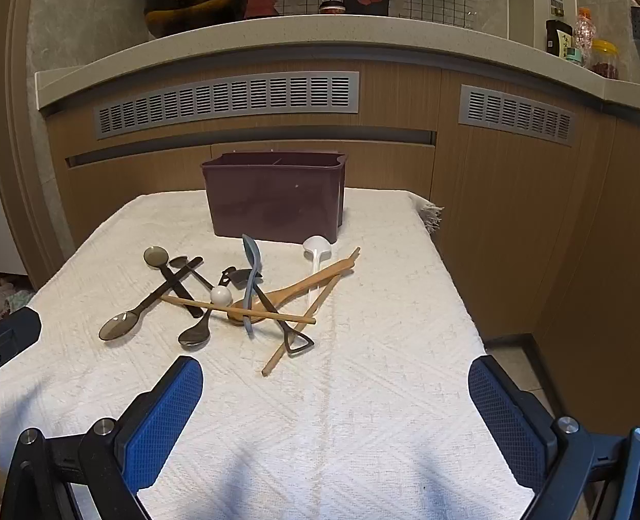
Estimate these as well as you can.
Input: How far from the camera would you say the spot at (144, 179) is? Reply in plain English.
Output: The camera is separated from the spot at (144, 179) by 61.2 centimeters.
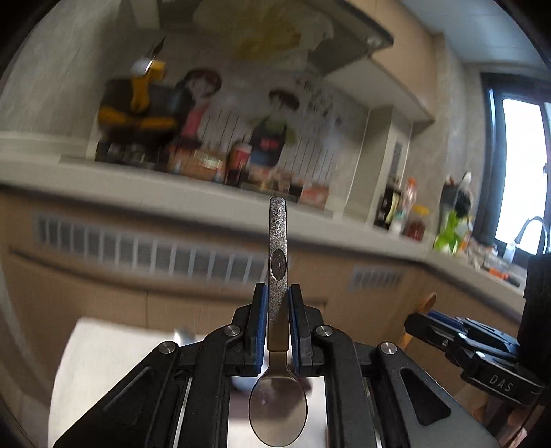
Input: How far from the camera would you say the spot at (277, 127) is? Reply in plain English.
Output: The camera is separated from the spot at (277, 127) by 89.3 centimeters.
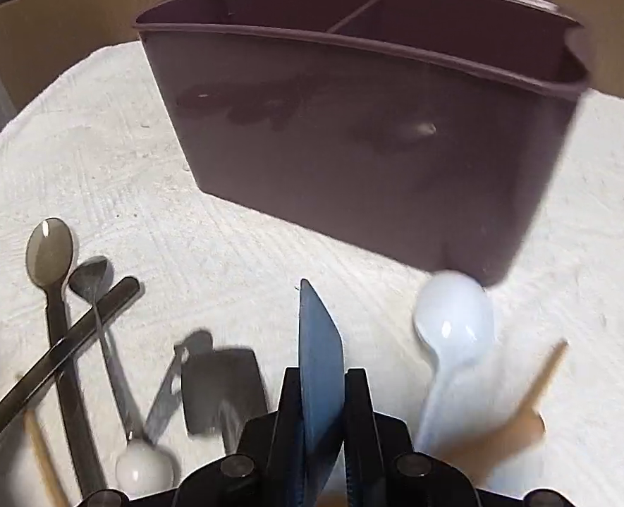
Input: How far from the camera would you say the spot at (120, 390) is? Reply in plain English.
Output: The camera is separated from the spot at (120, 390) by 16.7 centimeters.
